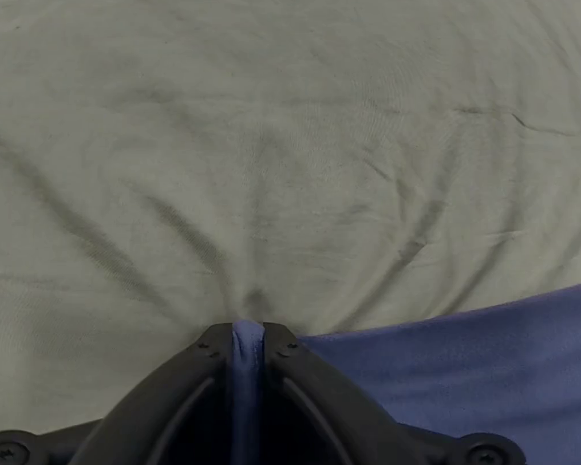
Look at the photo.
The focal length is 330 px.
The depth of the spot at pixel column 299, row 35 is 13.1 cm.
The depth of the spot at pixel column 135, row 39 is 12.6 cm.
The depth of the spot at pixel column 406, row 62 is 13.1 cm.
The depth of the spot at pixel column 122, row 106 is 11.5 cm.
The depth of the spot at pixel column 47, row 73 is 11.8 cm.
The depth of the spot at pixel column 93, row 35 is 12.7 cm.
